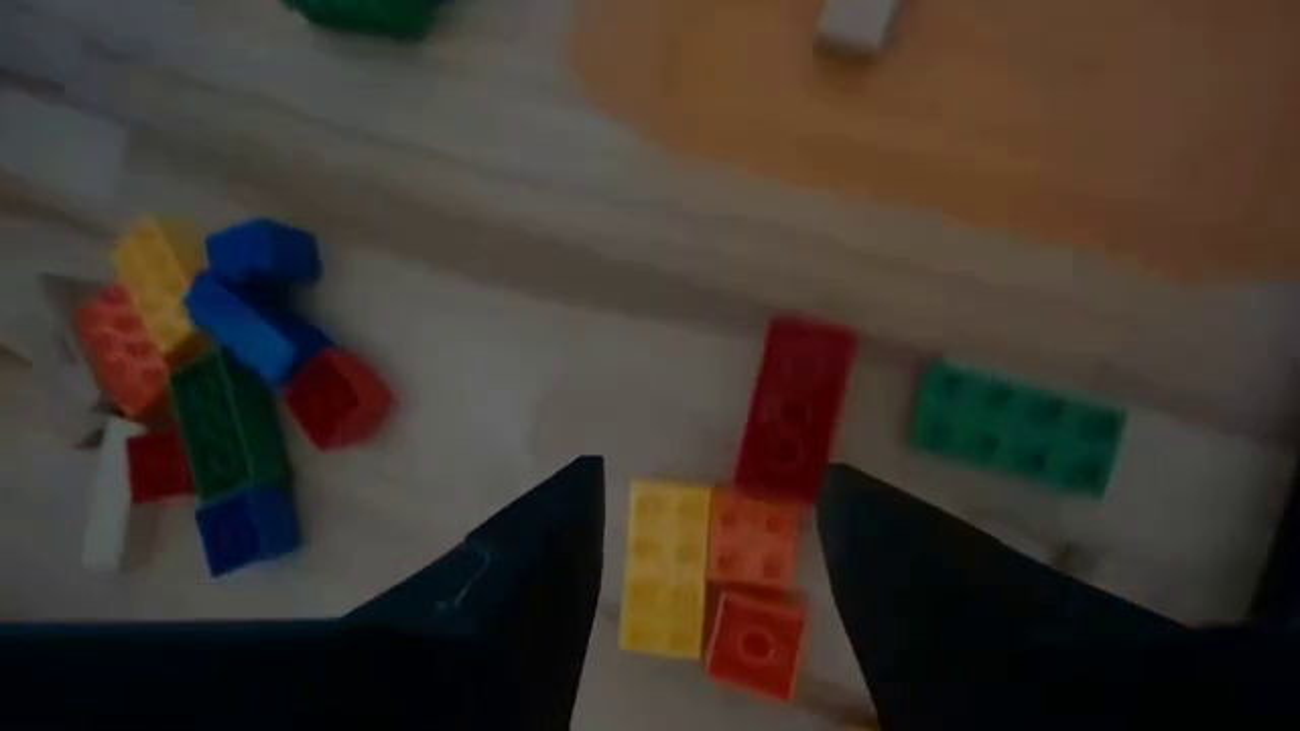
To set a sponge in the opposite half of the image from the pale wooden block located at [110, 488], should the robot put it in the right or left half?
right
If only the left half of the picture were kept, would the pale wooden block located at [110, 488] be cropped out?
no
